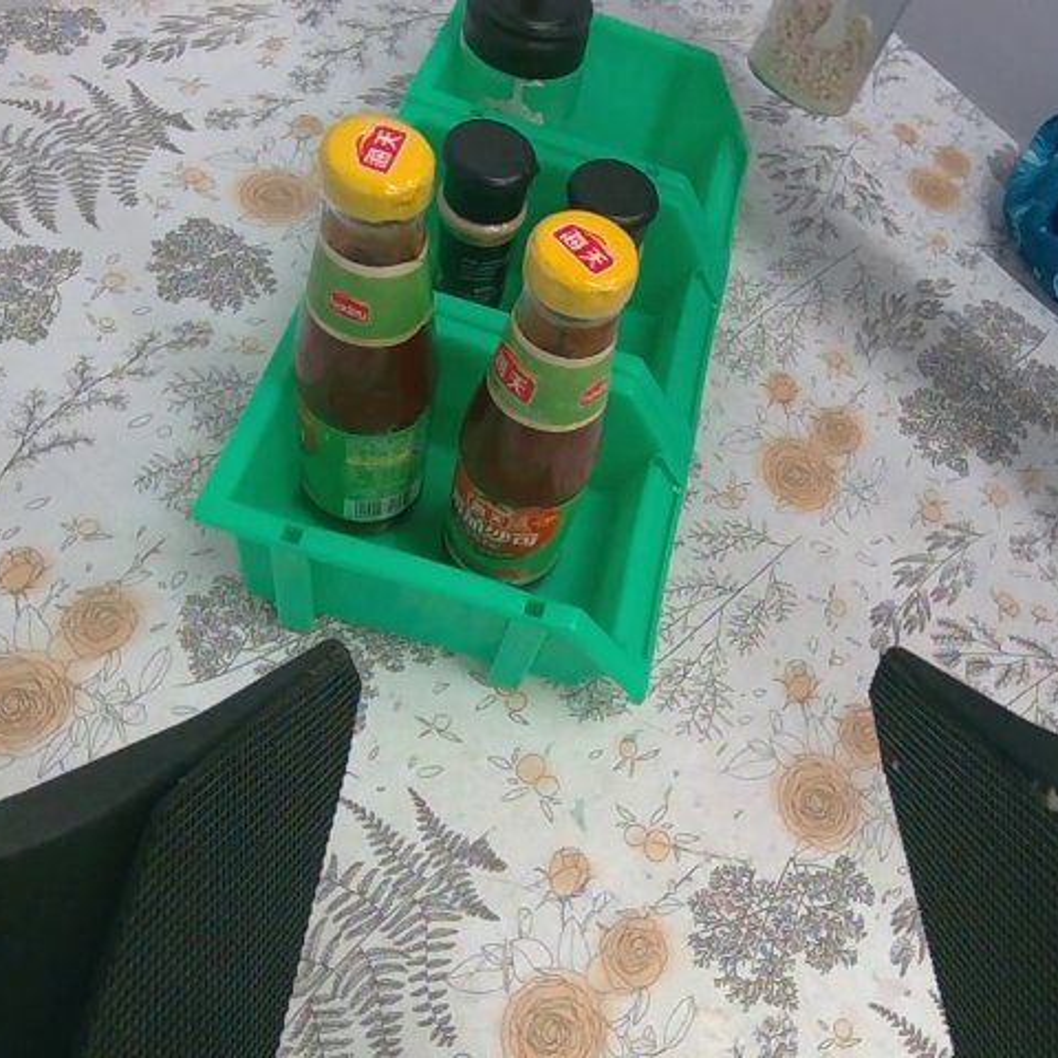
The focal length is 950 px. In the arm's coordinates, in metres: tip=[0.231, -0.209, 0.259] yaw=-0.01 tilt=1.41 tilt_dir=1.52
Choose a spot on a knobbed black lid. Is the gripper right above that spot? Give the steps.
Knobbed black lid: pixel (609, 188)
Going straight down, the gripper lands at: (461, 912)
Error right in the picture ≈ 0.028 m
Error up in the picture ≈ 0.282 m
Picture right, in the arm's axes = (cos(yaw), sin(yaw)) = (cos(-0.01), sin(-0.01)) = (1.000, -0.010)
Picture up, in the arm's axes = (-sin(yaw), cos(yaw)) = (0.010, 1.000)
Move = error right × picture right + error up × picture up = 0.028 × (1.000, -0.010) + 0.282 × (0.010, 1.000) = (0.031, 0.282) m
Target = tip + move = (0.231, -0.209) + (0.031, 0.282) = (0.262, 0.073) m
Length of the move = √(0.031² + 0.282²) = 0.284 m
Lined up (within 0.02 m)? 0.284 ≥ 0.02, so no
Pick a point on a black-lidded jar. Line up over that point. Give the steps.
Black-lidded jar: pixel (486, 148)
Going straight down, the gripper lands at: (461, 912)
Error right in the picture ≈ -0.027 m (measured parallel to the ground, though from here the point appears right of the landing spot)
Error up in the picture ≈ 0.291 m
Picture right, in the arm's axes = (cos(yaw), sin(yaw)) = (cos(-0.01), sin(-0.01)) = (1.000, -0.010)
Picture up, in the arm's axes = (-sin(yaw), cos(yaw)) = (0.010, 1.000)
Move = error right × picture right + error up × picture up = -0.027 × (1.000, -0.010) + 0.291 × (0.010, 1.000) = (-0.024, 0.291) m
Target = tip + move = (0.231, -0.209) + (-0.024, 0.291) = (0.207, 0.082) m
Length of the move = √((-0.024)² + 0.291²) = 0.292 m
Lined up before moving (within 0.02 m)? 0.292 ≥ 0.02, so no
